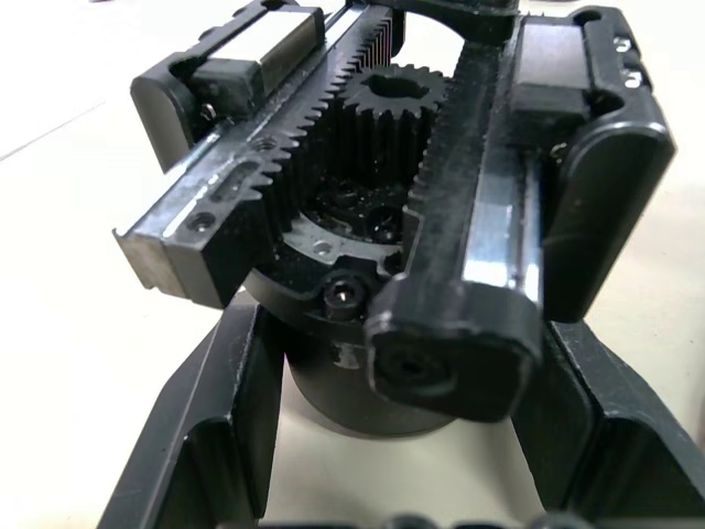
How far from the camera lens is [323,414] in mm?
92

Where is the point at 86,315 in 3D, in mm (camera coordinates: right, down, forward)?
(-76, 15, 123)

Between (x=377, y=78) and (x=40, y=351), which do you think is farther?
(x=40, y=351)

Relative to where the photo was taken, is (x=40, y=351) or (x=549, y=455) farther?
(x=40, y=351)

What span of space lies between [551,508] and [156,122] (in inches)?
3.38

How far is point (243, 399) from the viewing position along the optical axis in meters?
0.06

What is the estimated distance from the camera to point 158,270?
55 mm

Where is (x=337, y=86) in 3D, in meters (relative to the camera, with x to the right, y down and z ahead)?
(-0.002, -0.026, 0.065)

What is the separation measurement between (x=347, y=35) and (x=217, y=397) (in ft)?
0.21

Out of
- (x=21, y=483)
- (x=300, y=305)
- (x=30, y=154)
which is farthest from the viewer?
(x=30, y=154)

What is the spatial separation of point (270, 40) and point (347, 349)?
47 millimetres

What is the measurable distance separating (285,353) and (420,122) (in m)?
0.05

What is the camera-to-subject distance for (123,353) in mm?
112

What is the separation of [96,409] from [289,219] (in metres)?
0.08

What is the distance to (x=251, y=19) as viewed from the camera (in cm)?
6.5

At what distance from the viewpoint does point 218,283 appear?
0.05 metres

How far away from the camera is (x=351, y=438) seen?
9.3cm

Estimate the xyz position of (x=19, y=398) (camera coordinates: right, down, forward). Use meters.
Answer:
(-0.081, 0.033, 0.105)

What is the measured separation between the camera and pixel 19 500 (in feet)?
0.28

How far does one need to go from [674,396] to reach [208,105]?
109 mm

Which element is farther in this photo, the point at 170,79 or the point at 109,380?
the point at 109,380

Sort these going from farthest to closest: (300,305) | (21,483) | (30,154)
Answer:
(30,154)
(21,483)
(300,305)

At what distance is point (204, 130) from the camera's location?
6.8cm
